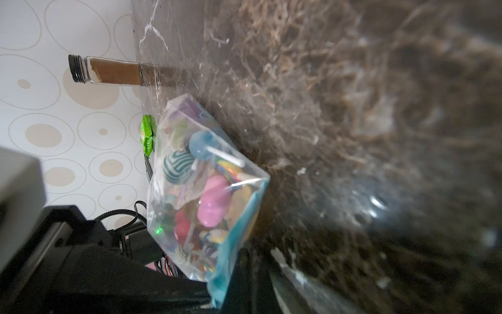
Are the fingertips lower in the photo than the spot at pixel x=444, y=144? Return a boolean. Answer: true
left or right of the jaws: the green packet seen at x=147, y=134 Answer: left
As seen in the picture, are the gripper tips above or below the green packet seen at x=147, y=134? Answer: below
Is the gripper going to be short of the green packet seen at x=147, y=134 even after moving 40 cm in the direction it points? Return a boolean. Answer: false
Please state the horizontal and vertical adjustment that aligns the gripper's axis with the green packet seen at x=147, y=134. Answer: left 21.5 cm, down 3.8 cm
